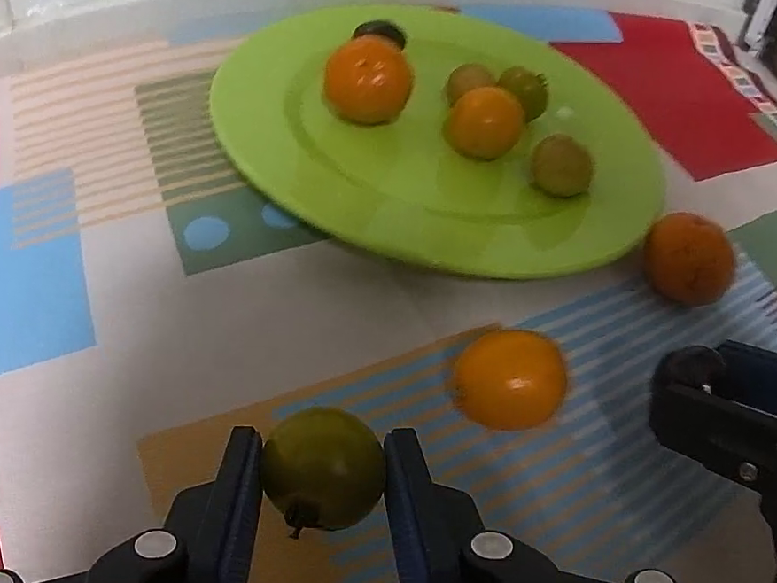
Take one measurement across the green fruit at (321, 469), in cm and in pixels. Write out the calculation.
True span ≈ 2.7 cm
Opposite edges: (311, 408), (333, 531)
Apparent span = √((333 - 311)² + (531 - 408)²) = 125 px
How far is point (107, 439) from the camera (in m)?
0.15
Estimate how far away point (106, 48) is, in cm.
26.1
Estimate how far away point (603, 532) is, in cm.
14.0
